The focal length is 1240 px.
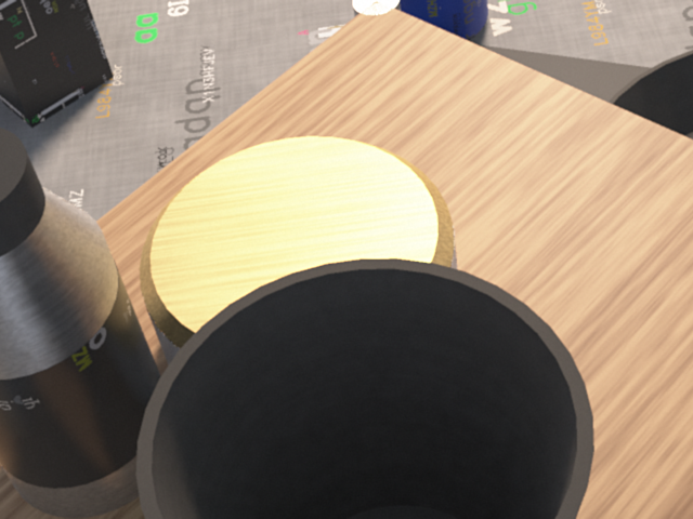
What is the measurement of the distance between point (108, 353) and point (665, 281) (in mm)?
157

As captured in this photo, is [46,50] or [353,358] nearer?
[353,358]

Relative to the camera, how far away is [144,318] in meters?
0.363

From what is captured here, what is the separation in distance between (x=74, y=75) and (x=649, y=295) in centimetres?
61.7

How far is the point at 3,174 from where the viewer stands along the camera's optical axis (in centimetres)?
25.8

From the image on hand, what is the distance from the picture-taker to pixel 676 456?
0.311 m

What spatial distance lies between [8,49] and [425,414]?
623 mm

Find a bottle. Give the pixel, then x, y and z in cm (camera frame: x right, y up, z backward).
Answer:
[26, 319], at (-6.9, -1.3, -26.6)

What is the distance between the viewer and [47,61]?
2.808 ft

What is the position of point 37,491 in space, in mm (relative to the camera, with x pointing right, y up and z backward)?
(-78, -59, -313)

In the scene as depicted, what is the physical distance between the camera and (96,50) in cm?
88.1

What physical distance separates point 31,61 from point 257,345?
0.635m

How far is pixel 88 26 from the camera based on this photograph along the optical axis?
0.865 metres

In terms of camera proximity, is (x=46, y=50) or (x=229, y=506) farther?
(x=46, y=50)

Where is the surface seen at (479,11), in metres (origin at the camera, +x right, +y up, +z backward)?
(0.092, 0.172, -0.862)

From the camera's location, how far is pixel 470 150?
1.287ft

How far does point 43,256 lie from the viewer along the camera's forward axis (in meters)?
0.267
